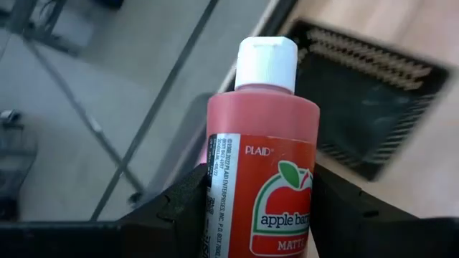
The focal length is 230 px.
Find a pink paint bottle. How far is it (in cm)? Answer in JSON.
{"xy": [263, 120], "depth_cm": 7.7}
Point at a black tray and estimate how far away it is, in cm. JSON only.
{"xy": [371, 86], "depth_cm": 24.9}
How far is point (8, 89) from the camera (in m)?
3.321
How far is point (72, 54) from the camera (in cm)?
255.3
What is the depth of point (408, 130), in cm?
19.1
